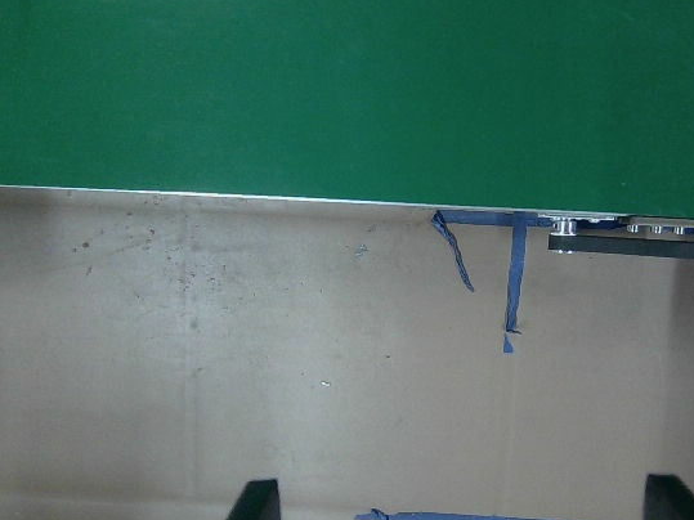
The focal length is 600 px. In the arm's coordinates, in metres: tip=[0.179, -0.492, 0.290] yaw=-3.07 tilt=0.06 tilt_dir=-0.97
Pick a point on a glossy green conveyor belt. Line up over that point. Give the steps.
Glossy green conveyor belt: pixel (601, 89)
Spot straight below the gripper: (444, 329)
Offset right in the picture ≈ 0.099 m
Offset up in the picture ≈ 0.157 m
Picture right, in the arm's axes = (cos(yaw), sin(yaw)) = (cos(-3.07), sin(-3.07)) = (-0.997, -0.072)
Picture up, in the arm's axes = (-sin(yaw), cos(yaw)) = (0.072, -0.997)
Move = offset right × picture right + offset up × picture up = 0.099 × (-0.997, -0.072) + 0.157 × (0.072, -0.997) = (-0.087, -0.164) m
New position = tip + move = (0.179, -0.492) + (-0.087, -0.164) = (0.092, -0.656) m
Distance to move = √((-0.087)² + (-0.164)²) = 0.186 m
Already lined up (within 0.02 m)? 0.186 ≥ 0.02, so no
